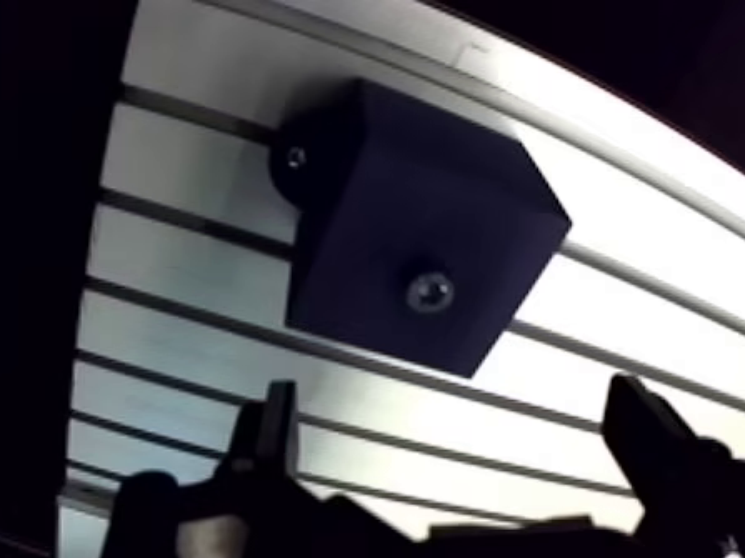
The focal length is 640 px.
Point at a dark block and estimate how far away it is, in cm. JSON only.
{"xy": [432, 220], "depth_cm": 19.7}
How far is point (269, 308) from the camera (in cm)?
30.6
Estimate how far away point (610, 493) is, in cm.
40.9
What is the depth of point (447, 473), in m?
0.39
